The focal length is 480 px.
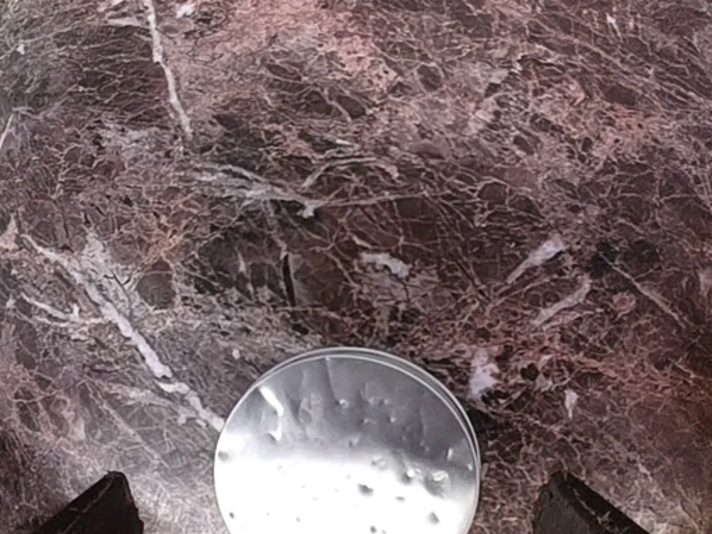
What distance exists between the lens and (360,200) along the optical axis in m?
0.155

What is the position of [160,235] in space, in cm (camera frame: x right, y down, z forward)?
(-7.0, -1.1, 16.2)

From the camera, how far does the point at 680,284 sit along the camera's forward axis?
0.138 meters

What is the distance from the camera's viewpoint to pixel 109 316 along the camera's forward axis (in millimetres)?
161

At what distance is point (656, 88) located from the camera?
0.147 m

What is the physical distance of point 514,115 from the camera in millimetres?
152

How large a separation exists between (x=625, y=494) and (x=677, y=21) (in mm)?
181

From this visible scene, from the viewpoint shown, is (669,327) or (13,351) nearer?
(669,327)

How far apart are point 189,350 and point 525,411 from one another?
0.113m

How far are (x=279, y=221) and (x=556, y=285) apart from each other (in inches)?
3.65

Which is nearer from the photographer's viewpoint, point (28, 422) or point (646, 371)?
point (646, 371)

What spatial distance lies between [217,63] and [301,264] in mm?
87

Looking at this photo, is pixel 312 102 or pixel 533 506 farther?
pixel 312 102

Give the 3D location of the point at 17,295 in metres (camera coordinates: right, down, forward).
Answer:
(-0.143, 0.012, 0.168)

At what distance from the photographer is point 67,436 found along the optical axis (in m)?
0.158

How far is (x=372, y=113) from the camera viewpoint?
6.22 inches

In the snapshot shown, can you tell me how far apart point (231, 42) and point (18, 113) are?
11.3 cm

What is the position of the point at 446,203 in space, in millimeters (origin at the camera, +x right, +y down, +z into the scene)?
(29, -20, 151)

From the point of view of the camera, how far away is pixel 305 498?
0.441 feet

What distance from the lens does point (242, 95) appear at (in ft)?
0.541

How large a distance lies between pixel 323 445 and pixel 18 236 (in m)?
0.155
